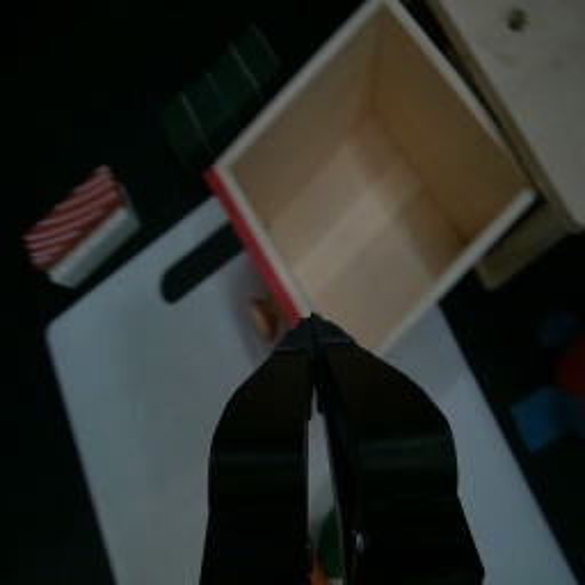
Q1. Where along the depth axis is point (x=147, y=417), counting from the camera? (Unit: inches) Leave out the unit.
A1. 10.6

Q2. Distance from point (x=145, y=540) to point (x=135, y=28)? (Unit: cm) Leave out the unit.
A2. 33.1

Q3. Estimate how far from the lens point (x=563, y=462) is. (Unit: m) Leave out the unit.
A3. 0.227

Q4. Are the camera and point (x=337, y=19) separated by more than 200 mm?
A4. Yes

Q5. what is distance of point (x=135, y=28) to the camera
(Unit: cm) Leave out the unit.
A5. 33.4

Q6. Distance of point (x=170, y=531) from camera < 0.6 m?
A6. Yes

